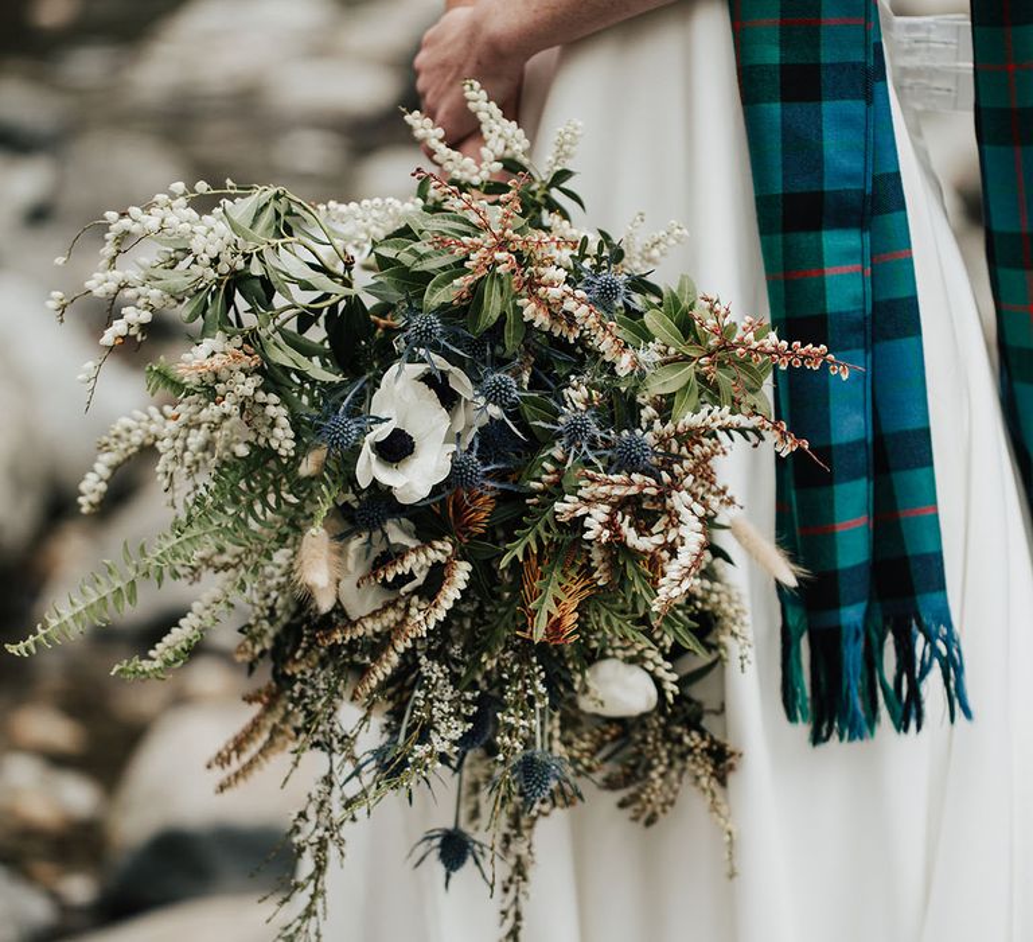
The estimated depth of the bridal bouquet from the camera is 885 mm.
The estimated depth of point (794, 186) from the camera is 957 mm.
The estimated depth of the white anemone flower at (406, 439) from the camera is 857 mm.
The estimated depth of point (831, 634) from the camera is 976 mm.
